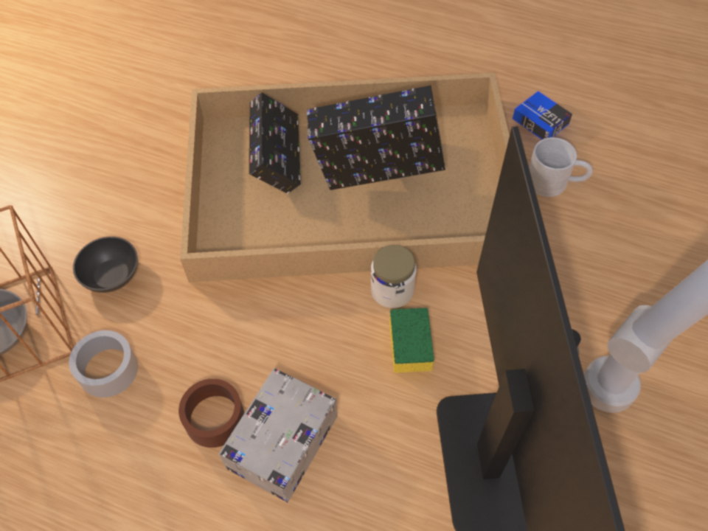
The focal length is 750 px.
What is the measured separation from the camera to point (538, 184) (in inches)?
55.43

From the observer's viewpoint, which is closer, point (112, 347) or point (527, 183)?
point (527, 183)

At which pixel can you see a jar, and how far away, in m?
(393, 276), 1.224 m

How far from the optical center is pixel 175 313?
129.9 cm

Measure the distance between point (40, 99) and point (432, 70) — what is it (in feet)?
2.715

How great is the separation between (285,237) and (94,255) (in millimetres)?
342

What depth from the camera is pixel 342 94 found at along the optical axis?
1506 mm

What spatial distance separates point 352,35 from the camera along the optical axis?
1.674 meters

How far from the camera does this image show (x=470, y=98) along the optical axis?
1540 mm

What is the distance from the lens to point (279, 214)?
1.407 metres

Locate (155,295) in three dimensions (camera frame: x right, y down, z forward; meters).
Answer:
(-0.347, 0.052, 1.318)

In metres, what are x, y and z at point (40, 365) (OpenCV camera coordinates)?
(-0.515, 0.164, 1.241)

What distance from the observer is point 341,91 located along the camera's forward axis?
1499 mm

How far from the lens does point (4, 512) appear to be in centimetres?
111.9

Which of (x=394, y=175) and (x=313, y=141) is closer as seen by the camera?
(x=313, y=141)

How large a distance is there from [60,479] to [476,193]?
0.868m

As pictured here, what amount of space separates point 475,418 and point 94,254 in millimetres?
721

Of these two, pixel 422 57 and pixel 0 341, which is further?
pixel 422 57
